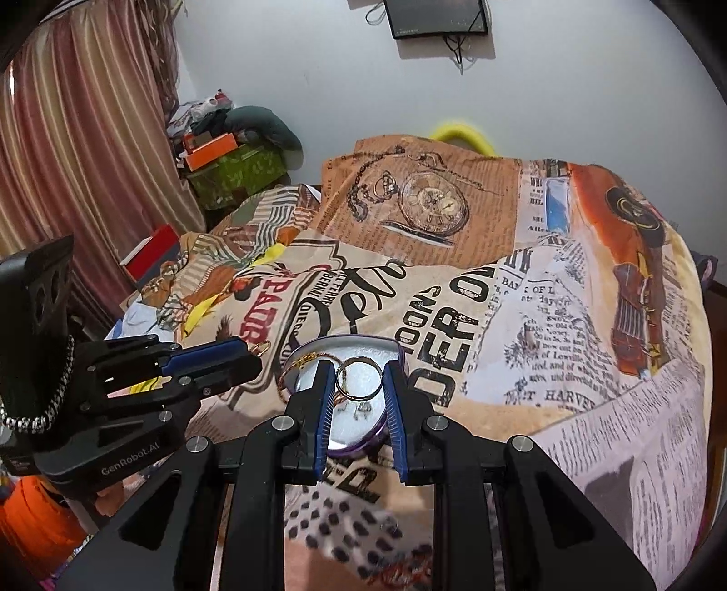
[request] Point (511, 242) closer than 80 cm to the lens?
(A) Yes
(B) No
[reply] A
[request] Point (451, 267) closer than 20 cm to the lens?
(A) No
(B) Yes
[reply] A
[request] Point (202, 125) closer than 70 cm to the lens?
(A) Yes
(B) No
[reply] B
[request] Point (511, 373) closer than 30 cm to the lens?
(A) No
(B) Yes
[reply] B
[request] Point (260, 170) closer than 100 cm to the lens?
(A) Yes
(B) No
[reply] B
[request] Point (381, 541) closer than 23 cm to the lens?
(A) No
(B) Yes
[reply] B
